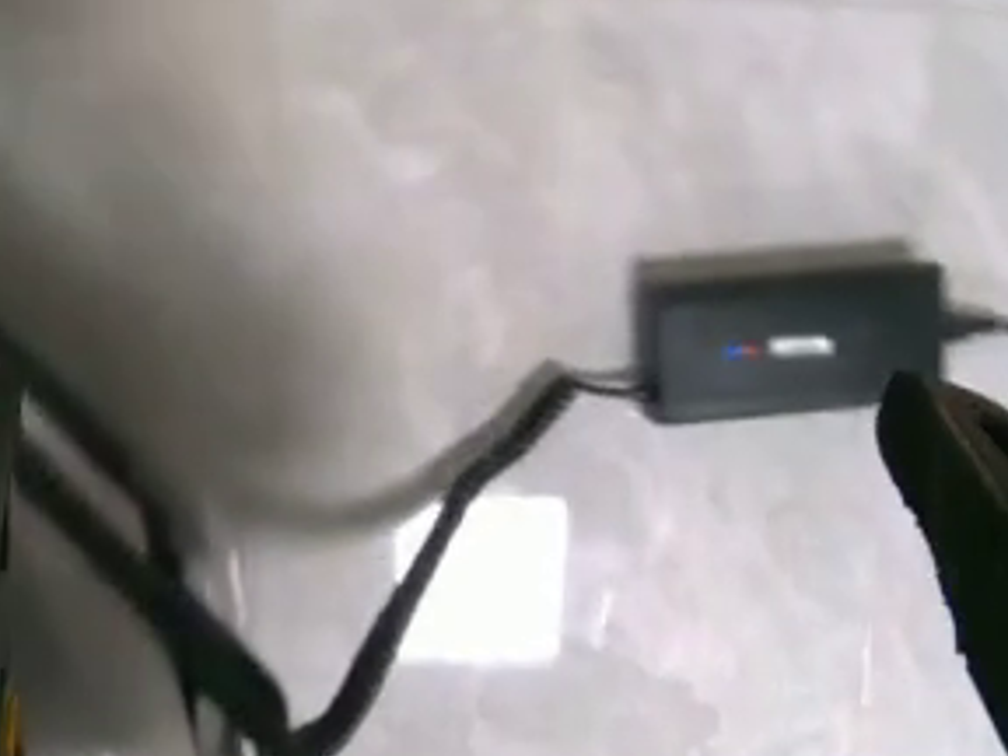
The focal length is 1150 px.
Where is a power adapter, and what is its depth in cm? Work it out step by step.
Position in the image: (778, 330)
Opposite edges: (639, 343), (946, 320)
Apparent size = sqrt((946 - 639)**2 + (343 - 320)**2) = 308 px
True size ~ 21.6 cm
Depth = focal length * true size / apparent size = 1150 * 21.6 / 308 = 80.6 cm
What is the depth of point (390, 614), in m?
0.849
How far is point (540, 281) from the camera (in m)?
0.817
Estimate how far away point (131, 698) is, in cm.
61.1
